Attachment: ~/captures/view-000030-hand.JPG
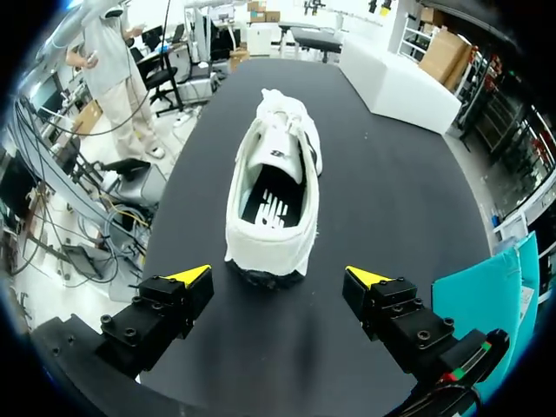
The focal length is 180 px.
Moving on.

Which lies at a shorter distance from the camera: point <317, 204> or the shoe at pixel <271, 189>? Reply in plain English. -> Point <317, 204>, it seems.
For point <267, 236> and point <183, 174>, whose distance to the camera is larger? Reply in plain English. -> Point <183, 174> sits farther back.
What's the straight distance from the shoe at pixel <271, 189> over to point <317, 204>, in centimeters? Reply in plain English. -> That's roughly 6.9 centimeters.
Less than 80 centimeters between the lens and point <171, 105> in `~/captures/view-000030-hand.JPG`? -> no
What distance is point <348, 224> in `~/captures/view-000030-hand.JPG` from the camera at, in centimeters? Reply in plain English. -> The camera is 23.2 centimeters from point <348, 224> in `~/captures/view-000030-hand.JPG`.
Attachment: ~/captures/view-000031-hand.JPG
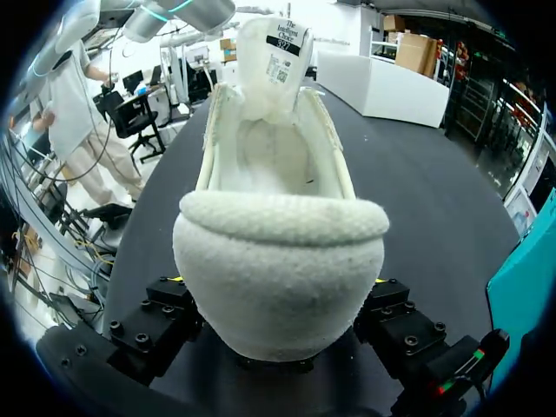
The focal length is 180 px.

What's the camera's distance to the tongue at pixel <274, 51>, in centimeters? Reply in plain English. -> 10.8 centimeters.
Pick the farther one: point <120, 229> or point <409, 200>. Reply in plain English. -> Point <120, 229> is deeper.
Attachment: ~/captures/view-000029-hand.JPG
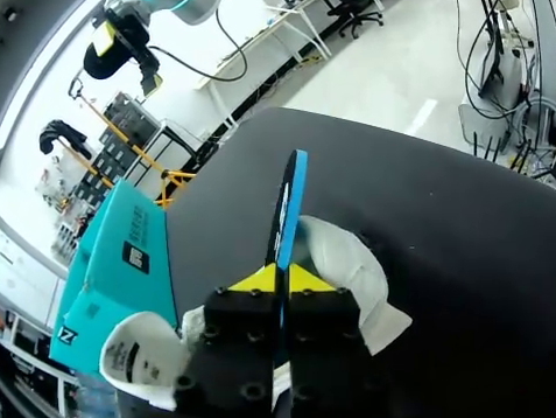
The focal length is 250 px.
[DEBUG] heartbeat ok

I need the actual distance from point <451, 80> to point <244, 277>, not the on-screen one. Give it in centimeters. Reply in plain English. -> 170.0 centimeters or so.
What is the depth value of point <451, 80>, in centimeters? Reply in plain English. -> Point <451, 80> sits about 113.8 centimeters away.
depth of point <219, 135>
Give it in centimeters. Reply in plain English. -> Maybe 300.5 centimeters.
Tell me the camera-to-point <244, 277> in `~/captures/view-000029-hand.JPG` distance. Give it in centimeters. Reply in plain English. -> About 30.5 centimeters.
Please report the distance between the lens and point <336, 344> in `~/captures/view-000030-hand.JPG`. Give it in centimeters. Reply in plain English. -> The depth is 15.6 centimeters.
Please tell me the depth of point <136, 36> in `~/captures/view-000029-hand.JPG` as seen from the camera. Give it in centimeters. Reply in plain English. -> Around 24.5 centimeters.
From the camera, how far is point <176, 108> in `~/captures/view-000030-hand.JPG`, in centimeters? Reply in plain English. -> Looks like 158.0 centimeters.
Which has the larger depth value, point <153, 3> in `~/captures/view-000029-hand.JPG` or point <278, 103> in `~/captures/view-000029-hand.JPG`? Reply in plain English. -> It would be point <278, 103> in `~/captures/view-000029-hand.JPG`.
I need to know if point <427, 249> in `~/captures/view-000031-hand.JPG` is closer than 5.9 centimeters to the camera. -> no
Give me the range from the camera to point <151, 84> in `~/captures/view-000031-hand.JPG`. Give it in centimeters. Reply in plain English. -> It's 131.7 centimeters away.
